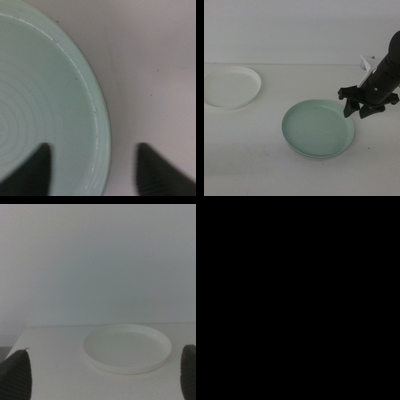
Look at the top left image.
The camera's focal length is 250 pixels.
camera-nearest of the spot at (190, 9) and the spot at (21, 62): the spot at (190, 9)
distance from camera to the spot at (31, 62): 16.8 centimeters
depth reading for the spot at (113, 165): 17.1 centimeters
